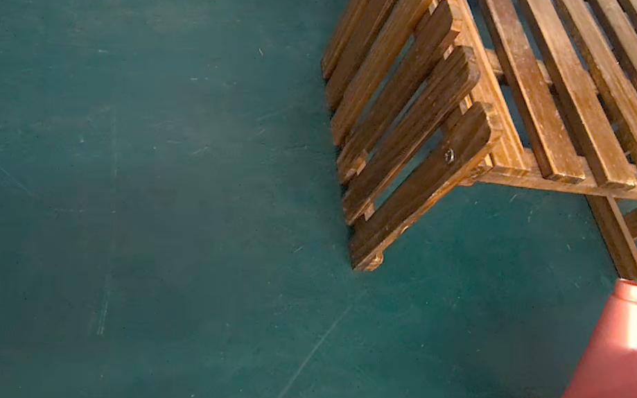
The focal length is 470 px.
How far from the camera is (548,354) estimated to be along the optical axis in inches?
15.87

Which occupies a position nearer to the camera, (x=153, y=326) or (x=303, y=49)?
(x=153, y=326)

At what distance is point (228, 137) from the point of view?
368 mm

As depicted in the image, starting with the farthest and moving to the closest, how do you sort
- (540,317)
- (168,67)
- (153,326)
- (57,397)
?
(540,317) → (168,67) → (153,326) → (57,397)

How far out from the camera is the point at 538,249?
448 millimetres

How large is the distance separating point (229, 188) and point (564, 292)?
1.011 ft

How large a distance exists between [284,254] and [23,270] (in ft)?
0.560

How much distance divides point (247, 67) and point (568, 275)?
1.111 ft

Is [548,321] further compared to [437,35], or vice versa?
[548,321]

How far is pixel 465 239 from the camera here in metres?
0.420

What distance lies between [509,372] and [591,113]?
0.634 ft

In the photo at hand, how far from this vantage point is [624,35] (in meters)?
0.365

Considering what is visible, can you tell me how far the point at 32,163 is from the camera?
0.986 ft

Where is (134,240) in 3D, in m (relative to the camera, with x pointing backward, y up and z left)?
(-0.308, -0.026, 0.126)

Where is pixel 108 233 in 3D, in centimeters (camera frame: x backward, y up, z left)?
(-30.4, -2.1, 14.2)

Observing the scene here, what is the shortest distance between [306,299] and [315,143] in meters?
0.126

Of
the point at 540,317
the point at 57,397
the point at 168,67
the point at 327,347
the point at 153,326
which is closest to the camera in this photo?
the point at 57,397

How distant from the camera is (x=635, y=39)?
367mm

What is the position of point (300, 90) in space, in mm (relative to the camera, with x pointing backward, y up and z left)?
(-419, 92, 18)

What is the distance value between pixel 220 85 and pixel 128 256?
0.157 meters

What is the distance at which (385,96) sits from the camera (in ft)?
1.080

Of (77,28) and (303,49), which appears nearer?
(77,28)

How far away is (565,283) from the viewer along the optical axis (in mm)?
443
